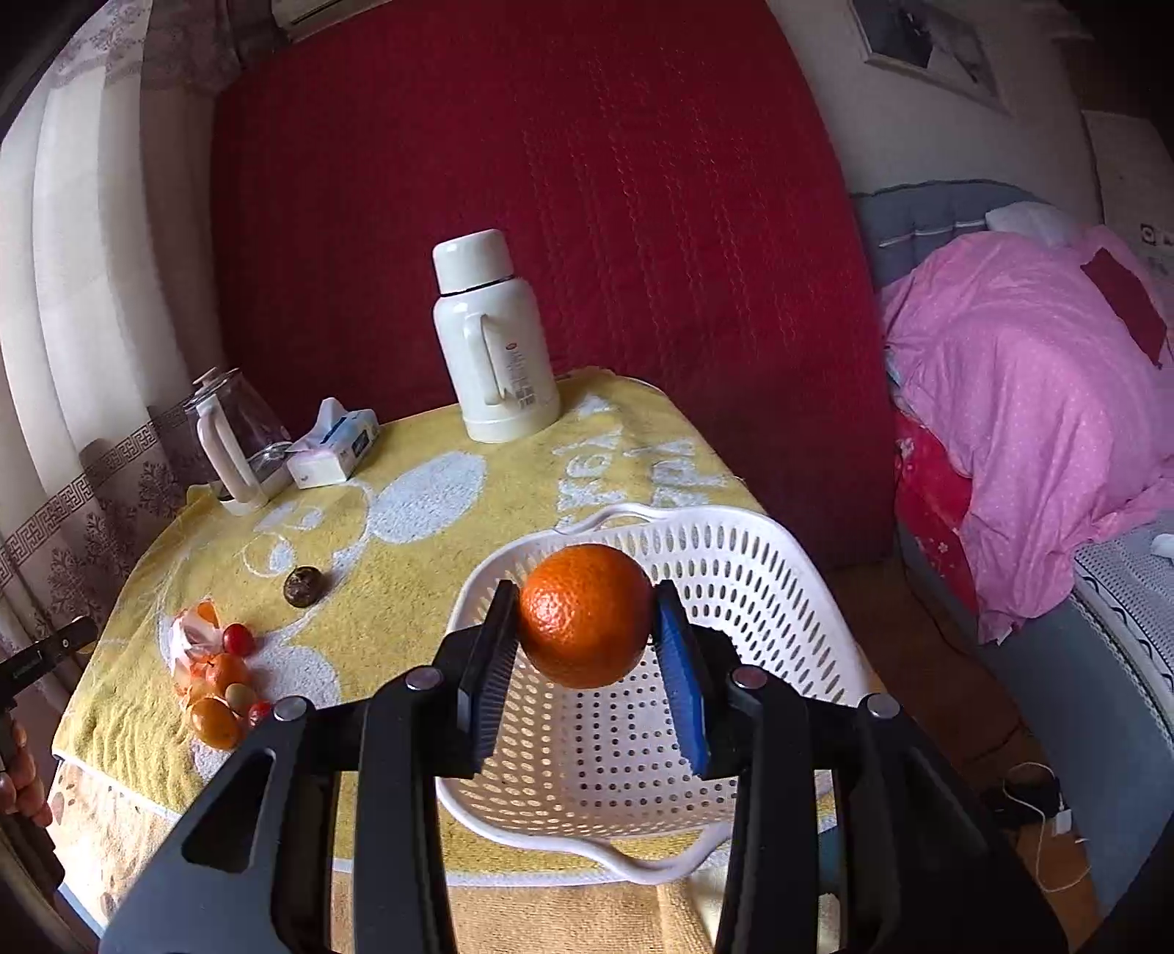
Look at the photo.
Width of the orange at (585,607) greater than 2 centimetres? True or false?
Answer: True.
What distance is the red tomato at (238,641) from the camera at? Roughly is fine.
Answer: 28 centimetres.
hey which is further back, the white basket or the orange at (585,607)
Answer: The white basket.
